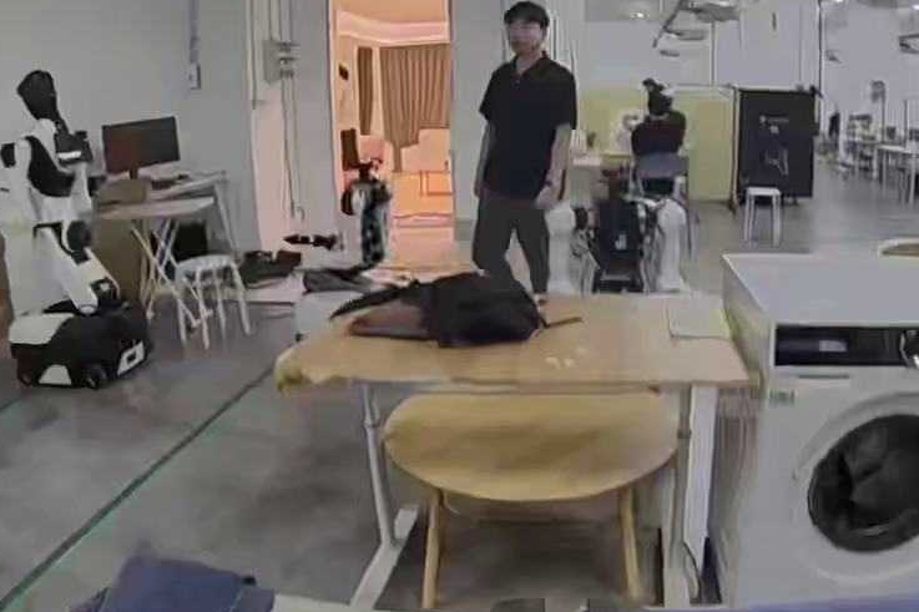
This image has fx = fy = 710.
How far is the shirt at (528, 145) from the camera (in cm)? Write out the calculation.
Physical size ~ 58.2 cm
Edge pixels: (528, 70), (528, 197)
Size in pixels = 197 - 70 = 127 px
Depth = focal length * physical size / size in pixels = 710 * 58.2 / 127 = 325.4 cm
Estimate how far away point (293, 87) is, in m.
6.065
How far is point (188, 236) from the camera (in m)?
4.701
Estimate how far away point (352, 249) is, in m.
3.489
